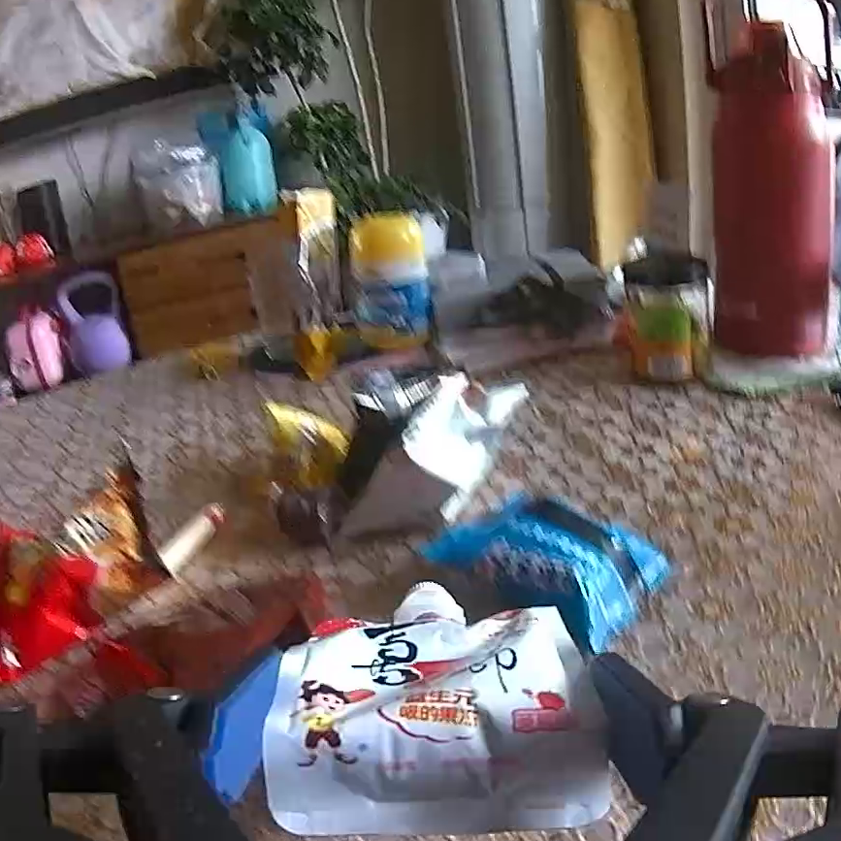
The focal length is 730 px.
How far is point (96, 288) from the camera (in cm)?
157.2
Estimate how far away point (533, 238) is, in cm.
166.2
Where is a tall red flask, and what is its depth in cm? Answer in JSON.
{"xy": [771, 133], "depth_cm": 43.5}
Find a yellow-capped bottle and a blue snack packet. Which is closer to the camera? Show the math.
Yellow-capped bottle: at (388, 264), depth ~ 55.2 cm
Blue snack packet: at (544, 553), depth ~ 29.0 cm
Comparison: 29.0 < 55.2
Closer: blue snack packet
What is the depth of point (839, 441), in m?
0.397
